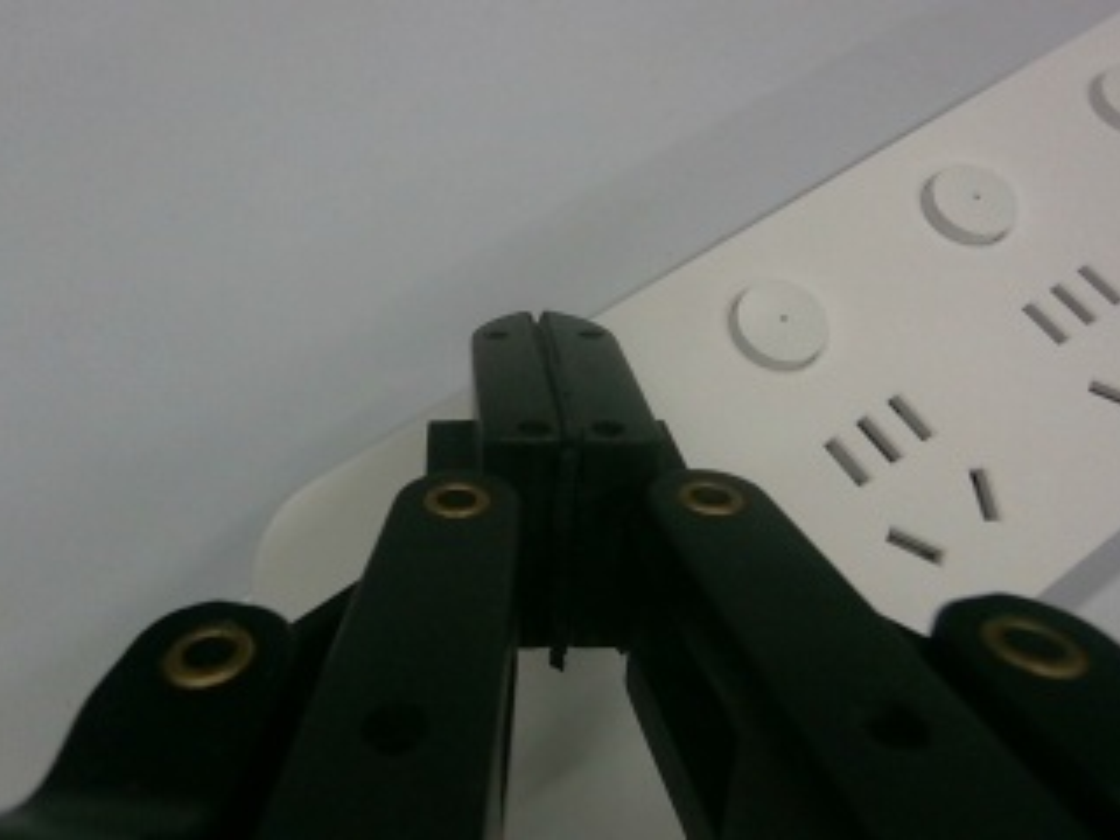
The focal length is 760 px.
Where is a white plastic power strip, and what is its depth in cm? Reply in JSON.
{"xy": [936, 355], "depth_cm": 11.6}
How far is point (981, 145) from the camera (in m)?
0.131
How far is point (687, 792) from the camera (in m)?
0.071
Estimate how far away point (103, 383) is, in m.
0.147
